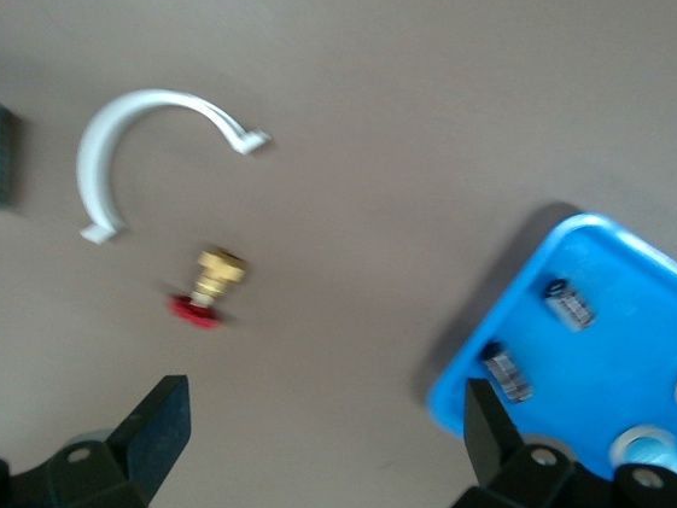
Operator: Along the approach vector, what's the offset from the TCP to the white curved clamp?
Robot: 27.9 cm
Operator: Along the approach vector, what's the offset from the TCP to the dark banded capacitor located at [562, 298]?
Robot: 28.3 cm
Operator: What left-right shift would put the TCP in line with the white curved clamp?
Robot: 22.4 cm left
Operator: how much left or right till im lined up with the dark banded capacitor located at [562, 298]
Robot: 20.9 cm right
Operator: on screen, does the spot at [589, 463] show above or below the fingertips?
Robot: below
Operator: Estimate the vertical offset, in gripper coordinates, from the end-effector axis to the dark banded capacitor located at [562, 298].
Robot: 3.3 cm down
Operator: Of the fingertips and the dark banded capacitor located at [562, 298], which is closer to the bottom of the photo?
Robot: the fingertips
